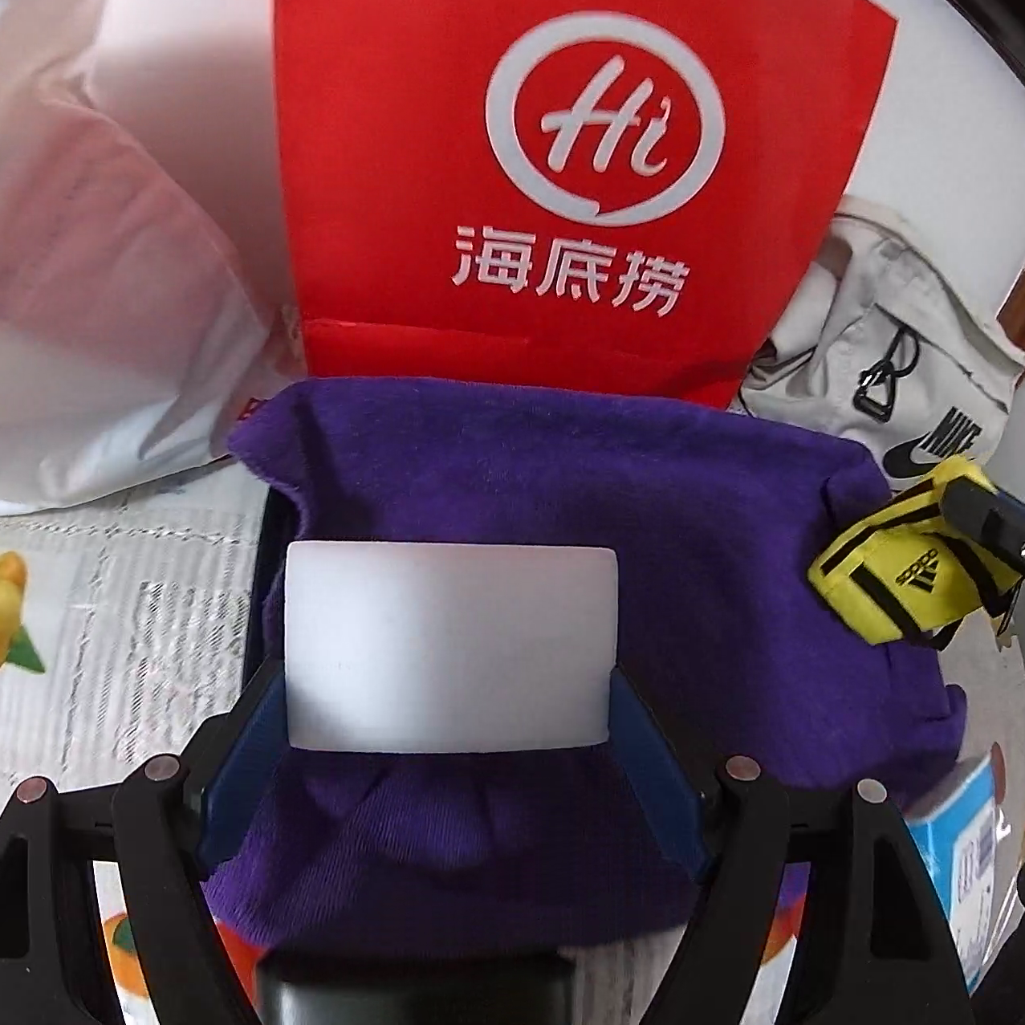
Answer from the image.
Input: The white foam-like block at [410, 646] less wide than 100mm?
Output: Yep.
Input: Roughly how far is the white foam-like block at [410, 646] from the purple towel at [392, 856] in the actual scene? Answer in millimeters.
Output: Somewhere around 83mm.
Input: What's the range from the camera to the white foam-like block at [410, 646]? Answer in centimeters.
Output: Somewhere near 10.5cm.
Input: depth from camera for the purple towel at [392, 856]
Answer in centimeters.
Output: Around 13.3cm.
